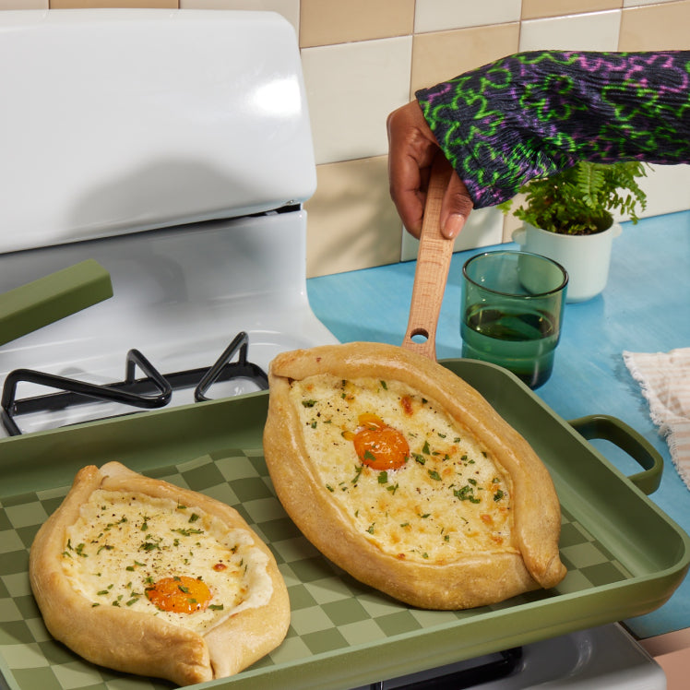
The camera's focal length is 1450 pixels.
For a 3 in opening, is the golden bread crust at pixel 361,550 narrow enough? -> no
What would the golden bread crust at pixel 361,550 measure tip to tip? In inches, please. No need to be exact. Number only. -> 8
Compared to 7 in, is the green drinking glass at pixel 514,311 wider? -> no
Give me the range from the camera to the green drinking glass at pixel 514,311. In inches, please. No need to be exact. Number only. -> 45
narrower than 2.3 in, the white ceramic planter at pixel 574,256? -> no
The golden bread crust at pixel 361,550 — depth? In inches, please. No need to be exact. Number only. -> 33
